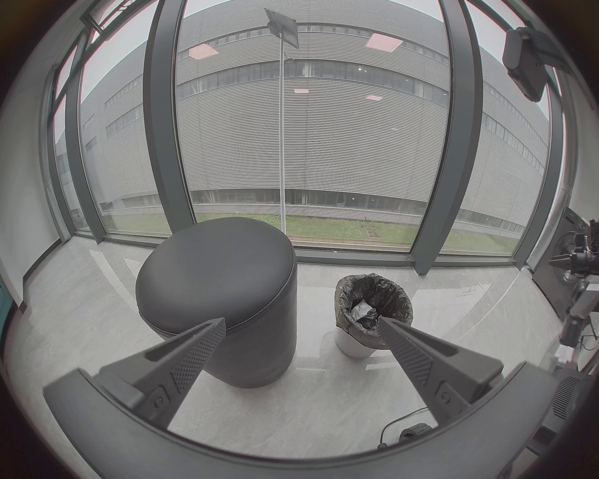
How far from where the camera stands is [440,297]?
2.259 ft

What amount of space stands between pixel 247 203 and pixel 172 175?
0.446 m

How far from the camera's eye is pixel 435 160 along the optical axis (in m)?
0.625

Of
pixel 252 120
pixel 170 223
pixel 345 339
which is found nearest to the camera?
pixel 345 339

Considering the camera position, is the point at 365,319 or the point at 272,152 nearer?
the point at 365,319

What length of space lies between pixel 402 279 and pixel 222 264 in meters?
0.926

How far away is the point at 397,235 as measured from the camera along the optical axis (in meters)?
0.876

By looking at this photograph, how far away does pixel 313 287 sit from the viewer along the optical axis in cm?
77.8

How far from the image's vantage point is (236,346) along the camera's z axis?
19.4 cm

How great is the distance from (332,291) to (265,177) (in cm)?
65.0

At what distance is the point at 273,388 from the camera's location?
40.9cm

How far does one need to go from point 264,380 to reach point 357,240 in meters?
0.808

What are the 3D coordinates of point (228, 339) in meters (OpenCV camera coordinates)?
(-0.091, 0.127, 0.180)

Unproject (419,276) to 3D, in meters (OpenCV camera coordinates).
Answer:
(0.719, 0.213, 0.829)

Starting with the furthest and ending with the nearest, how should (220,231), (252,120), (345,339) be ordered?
(252,120) → (345,339) → (220,231)

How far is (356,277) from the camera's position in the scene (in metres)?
0.514

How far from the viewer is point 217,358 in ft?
0.655

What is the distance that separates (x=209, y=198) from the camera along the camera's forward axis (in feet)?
2.760

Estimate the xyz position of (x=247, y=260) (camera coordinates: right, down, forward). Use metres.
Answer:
(-0.085, 0.033, 0.259)

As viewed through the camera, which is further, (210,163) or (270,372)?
(210,163)

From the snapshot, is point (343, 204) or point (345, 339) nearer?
point (345, 339)

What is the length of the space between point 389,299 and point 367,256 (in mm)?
447

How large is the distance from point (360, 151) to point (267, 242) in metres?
0.645
